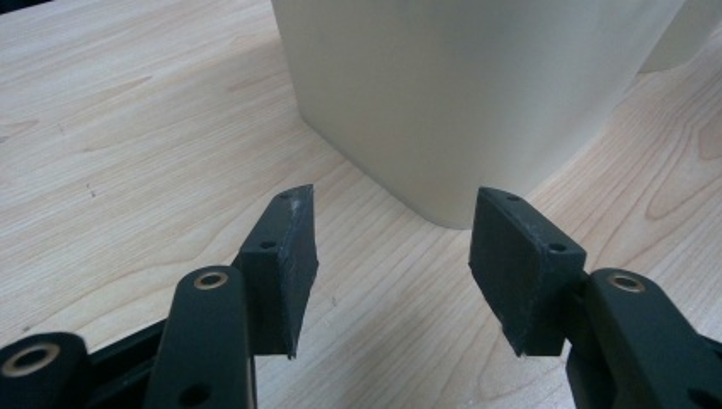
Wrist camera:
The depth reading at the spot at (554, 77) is 11 cm.
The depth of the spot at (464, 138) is 13 cm.
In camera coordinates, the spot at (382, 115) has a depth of 15 cm.
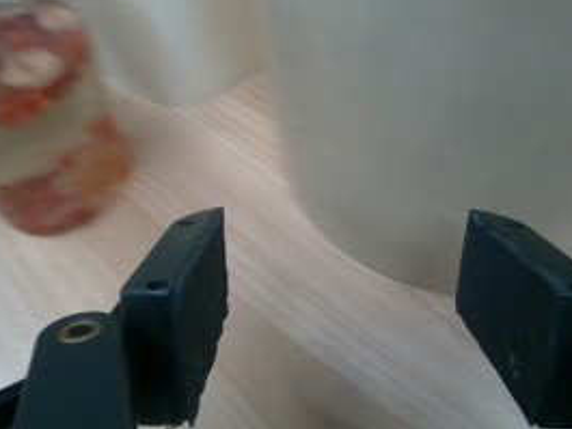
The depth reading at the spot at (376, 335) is 14 cm.
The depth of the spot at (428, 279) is 14 cm.
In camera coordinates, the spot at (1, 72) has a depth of 12 cm.
